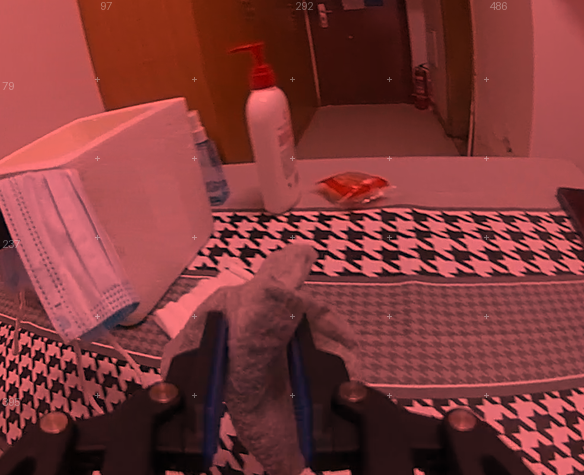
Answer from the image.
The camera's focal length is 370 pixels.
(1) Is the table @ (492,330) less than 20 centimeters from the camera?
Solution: no
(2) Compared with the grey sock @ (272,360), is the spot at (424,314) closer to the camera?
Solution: no
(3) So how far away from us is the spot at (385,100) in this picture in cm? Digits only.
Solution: 360.6
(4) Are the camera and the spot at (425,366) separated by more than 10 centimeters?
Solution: yes
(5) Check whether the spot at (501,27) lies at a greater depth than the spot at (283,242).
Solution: yes
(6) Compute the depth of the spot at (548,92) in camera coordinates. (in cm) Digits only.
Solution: 98.7
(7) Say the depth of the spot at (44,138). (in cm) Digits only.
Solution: 33.5
